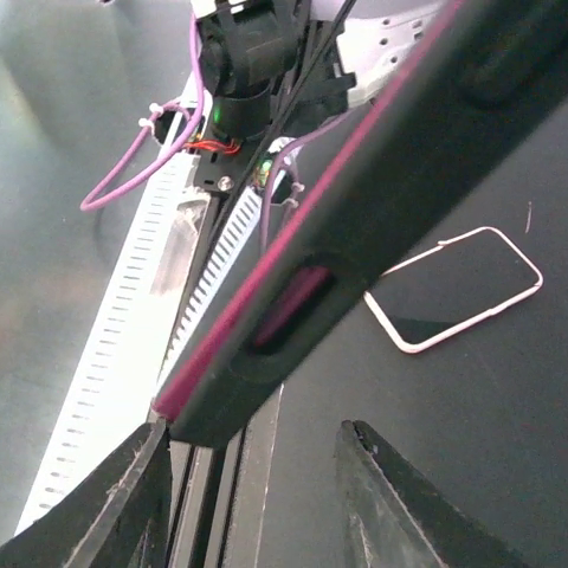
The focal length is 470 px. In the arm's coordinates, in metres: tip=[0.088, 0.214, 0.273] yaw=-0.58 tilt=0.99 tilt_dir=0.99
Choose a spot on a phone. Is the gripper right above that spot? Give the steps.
Phone: at (460, 283)
Going straight down, the gripper lands at: (254, 446)
Error right in the image: about 0.190 m
Error up in the image: about 0.197 m
Image right, in the arm's axes = (cos(yaw), sin(yaw)) = (cos(-0.58), sin(-0.58)) = (0.836, -0.548)
Image up, in the arm's axes = (-sin(yaw), cos(yaw)) = (0.548, 0.836)
Move = error right * image right + error up * image up = 0.190 * (0.836, -0.548) + 0.197 * (0.548, 0.836) = (0.267, 0.061) m
New position = tip + move = (0.088, 0.214) + (0.267, 0.061) = (0.355, 0.275) m
Length of the move = sqrt(0.267^2 + 0.061^2) = 0.274 m
Lined up (within 0.02 m)? 0.274 >= 0.02, so no
